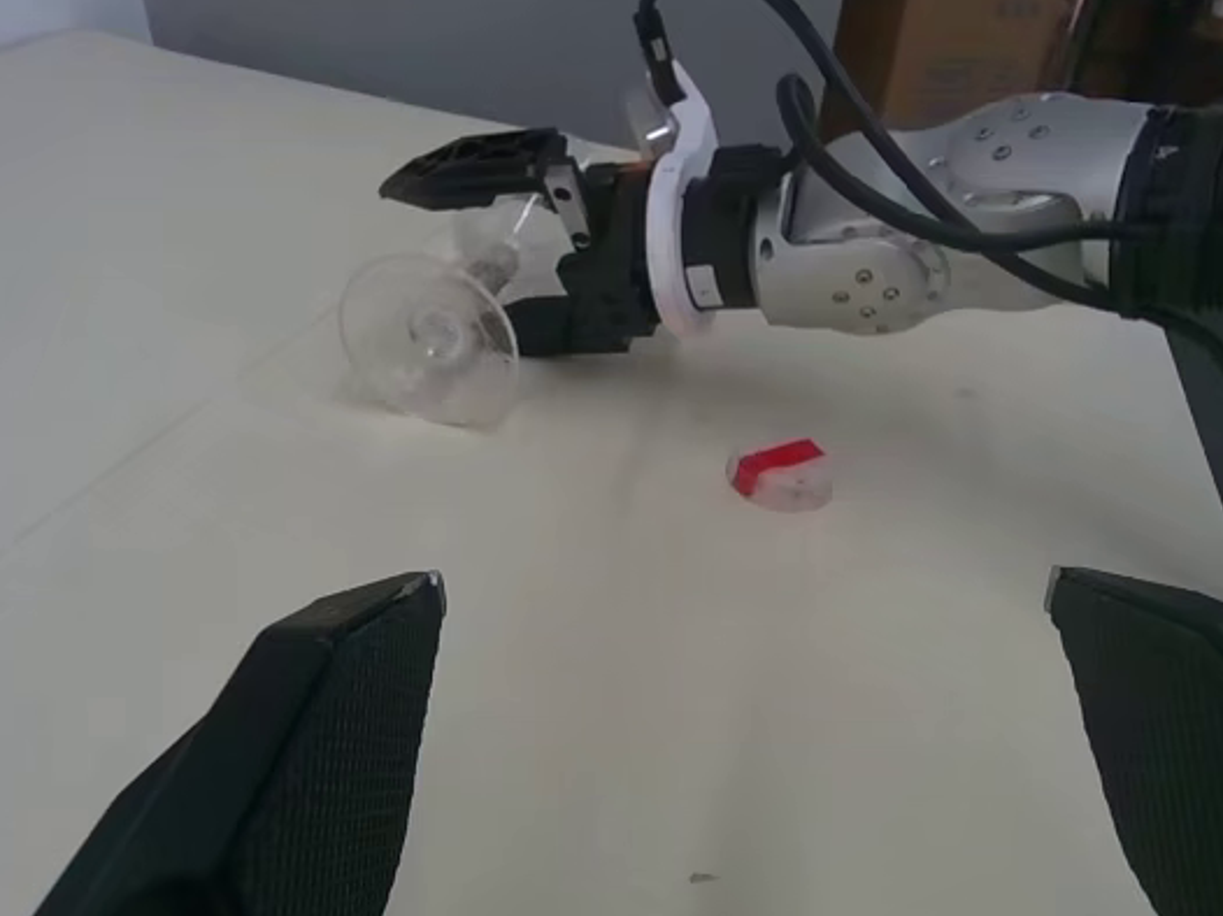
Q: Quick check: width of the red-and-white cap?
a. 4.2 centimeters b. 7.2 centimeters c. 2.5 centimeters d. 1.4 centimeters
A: c
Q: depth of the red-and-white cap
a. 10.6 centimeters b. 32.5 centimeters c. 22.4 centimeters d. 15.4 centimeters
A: b
